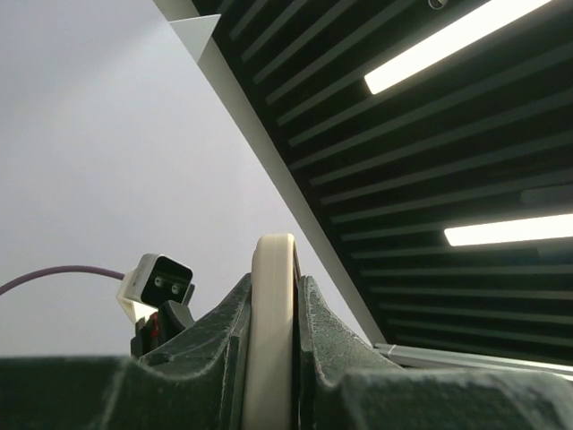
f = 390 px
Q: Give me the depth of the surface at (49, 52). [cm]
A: 72.6 cm
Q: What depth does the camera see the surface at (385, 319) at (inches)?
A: 130.8 in
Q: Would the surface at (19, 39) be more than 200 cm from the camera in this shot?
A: No
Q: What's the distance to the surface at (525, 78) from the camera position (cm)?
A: 190.1 cm
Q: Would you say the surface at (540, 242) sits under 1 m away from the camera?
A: No
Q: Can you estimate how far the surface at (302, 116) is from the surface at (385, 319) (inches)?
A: 73.4 in
